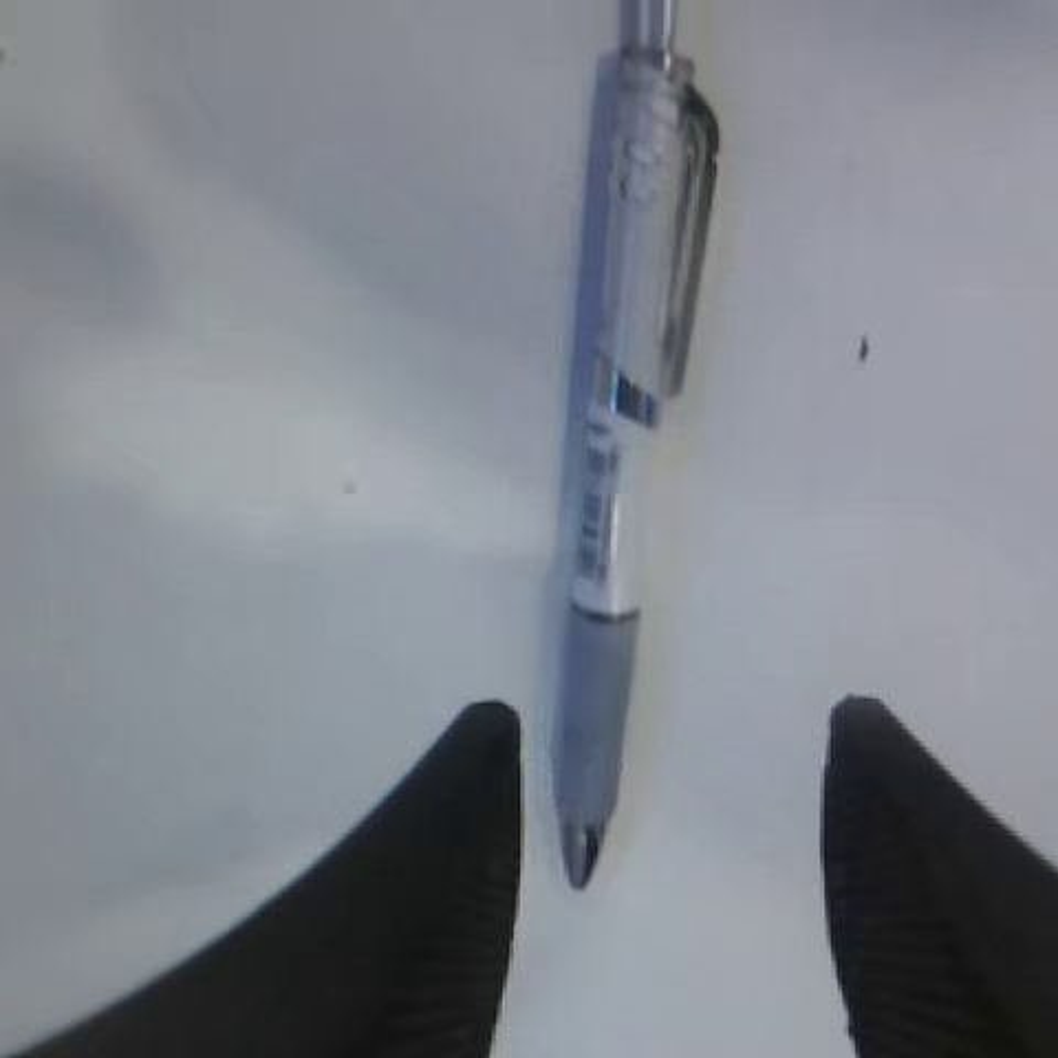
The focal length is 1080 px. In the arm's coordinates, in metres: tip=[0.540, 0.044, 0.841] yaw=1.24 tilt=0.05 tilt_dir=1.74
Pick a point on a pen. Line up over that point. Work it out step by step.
Pen: pixel (613, 463)
Where the gripper would land: (654, 560)
Error right in the picture ≈ -0.006 m
Error up in the picture ≈ 0.018 m
Picture right, in the arm's axes = (cos(yaw), sin(yaw)) = (cos(1.24), sin(1.24)) = (0.325, 0.946)
Picture up, in the arm's axes = (-sin(yaw), cos(yaw)) = (-0.946, 0.325)
Move = error right × picture right + error up × picture up = -0.006 × (0.325, 0.946) + 0.018 × (-0.946, 0.325) = (-0.019, 0.000) m
New position = tip + move = (0.540, 0.044) + (-0.019, 0.000) = (0.521, 0.044) m
Length of the move = √((-0.019)² + 0.000²) = 0.019 m
Lined up before moving (within 0.02 m)? 0.019 < 0.02, so yes
